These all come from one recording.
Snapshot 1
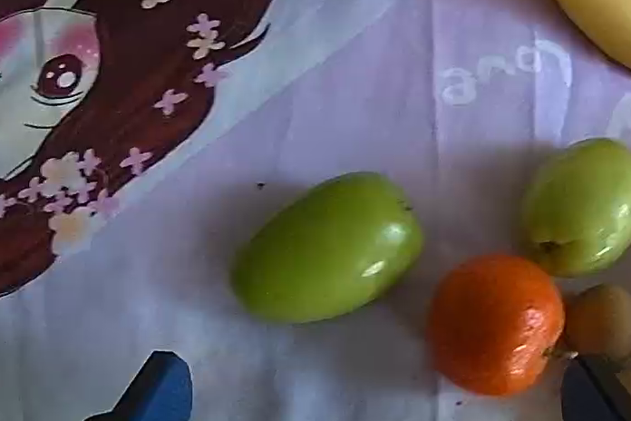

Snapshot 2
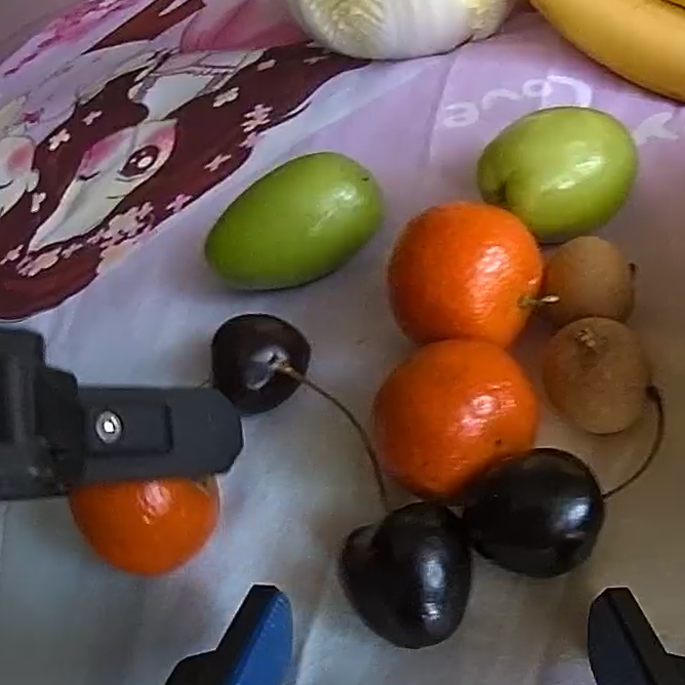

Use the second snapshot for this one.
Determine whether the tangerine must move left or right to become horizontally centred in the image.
left
